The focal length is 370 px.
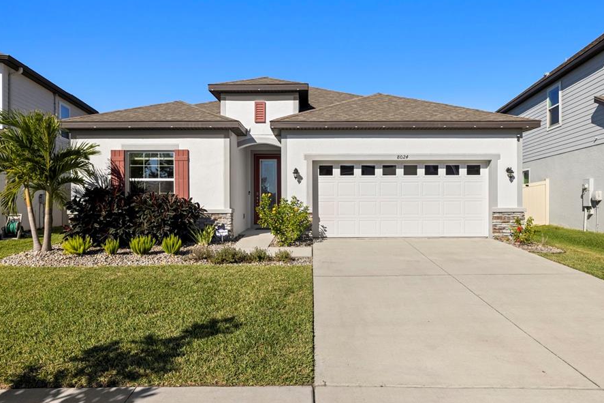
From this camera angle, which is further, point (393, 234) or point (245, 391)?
point (393, 234)

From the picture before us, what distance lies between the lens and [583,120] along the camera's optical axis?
13399 millimetres

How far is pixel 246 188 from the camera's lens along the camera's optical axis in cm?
1318

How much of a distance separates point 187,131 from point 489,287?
28.3 ft

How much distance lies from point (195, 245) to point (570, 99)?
14841 millimetres

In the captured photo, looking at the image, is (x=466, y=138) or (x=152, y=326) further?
(x=466, y=138)

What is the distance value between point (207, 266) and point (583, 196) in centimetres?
1330

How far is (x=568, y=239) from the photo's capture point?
11445mm

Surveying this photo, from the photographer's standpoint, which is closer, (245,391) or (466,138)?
(245,391)

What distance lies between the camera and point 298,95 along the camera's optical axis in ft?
42.3

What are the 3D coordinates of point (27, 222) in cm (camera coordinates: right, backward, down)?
(-978, -1355, 76)

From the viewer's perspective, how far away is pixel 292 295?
5723mm

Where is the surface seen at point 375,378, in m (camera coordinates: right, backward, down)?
(0.68, -3.37, 1.62)

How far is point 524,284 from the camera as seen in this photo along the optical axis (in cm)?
632

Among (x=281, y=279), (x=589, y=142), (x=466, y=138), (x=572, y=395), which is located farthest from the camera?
(x=589, y=142)

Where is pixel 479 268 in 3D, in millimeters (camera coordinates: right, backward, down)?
(3619, -7443, 1357)

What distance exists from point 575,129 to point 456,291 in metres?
12.0

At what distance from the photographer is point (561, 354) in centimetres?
376

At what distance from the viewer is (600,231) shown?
12.3 m

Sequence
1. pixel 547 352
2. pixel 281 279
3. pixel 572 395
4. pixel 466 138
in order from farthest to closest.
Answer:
pixel 466 138, pixel 281 279, pixel 547 352, pixel 572 395

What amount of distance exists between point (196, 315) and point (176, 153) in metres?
6.87

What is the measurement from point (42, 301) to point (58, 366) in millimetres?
2437

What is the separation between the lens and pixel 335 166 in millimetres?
11283
